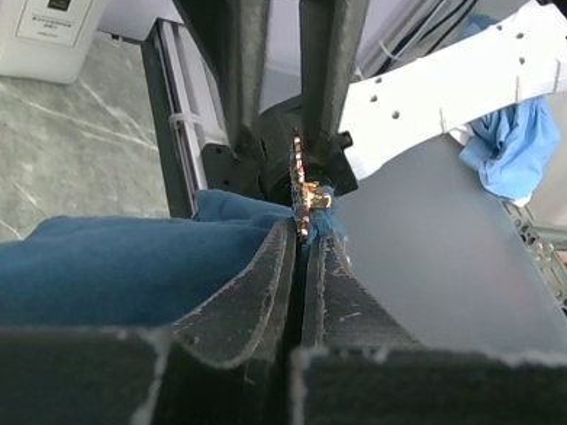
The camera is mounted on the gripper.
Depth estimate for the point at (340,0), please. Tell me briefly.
The point at (340,0) sits about 13.7 cm away.
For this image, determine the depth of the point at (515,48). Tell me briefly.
Depth: 39.9 cm.
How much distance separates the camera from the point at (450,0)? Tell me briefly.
The depth is 69.3 cm.
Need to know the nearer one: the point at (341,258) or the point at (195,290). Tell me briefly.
The point at (341,258), I think.
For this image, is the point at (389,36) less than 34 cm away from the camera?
no
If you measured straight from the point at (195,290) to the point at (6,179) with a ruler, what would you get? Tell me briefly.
The distance is about 33.4 cm.
